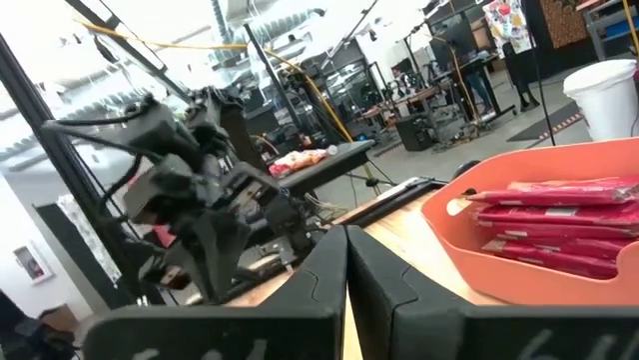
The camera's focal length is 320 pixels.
Not the pixel distance, the real one: how far is pixel (498, 140) from pixel (239, 186) in m? -> 3.67 meters
How much is the distance from pixel (568, 44) to pixel (465, 240) in m? -> 4.69 meters
Is pixel (424, 134) out past 7 meters from the camera? Reply YES or NO. -> NO
I want the one farther from the camera, pixel (53, 27) or pixel (141, 134). -> pixel (53, 27)
